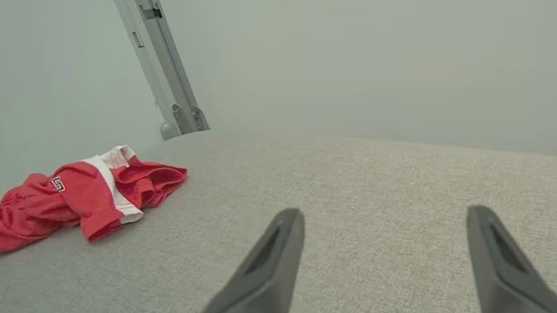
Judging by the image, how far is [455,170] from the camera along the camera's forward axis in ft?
1.247

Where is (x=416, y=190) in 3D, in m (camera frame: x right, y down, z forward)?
(0.126, 0.031, 0.360)

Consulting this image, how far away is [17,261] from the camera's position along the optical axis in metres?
0.447

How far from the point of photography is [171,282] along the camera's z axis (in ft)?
1.118

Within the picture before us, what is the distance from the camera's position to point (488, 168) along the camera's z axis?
0.369 metres

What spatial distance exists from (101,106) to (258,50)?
361 mm

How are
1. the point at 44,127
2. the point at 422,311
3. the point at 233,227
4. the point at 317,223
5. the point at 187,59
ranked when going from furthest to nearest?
the point at 187,59, the point at 44,127, the point at 233,227, the point at 317,223, the point at 422,311

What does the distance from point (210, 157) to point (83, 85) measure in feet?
1.763

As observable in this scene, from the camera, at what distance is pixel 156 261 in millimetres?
371

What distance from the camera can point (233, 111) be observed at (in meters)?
1.162

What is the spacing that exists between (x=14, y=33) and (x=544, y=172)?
91.6 cm

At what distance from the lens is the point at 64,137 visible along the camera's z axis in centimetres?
94.4

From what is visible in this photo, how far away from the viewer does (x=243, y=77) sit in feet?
3.534

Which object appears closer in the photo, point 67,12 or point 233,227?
point 233,227

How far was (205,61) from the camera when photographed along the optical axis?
1128 millimetres

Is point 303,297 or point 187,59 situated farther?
point 187,59

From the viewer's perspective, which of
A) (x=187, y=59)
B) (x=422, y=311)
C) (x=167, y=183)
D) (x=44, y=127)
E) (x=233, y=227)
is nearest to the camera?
(x=422, y=311)

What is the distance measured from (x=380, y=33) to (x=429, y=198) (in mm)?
538

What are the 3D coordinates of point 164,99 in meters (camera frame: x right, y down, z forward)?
(-0.273, -0.139, 1.114)

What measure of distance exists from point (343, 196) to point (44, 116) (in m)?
0.742

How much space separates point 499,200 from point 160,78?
0.950m

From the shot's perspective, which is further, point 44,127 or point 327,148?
point 44,127

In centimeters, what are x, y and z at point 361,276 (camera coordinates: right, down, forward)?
(5.8, 8.6, 28.2)
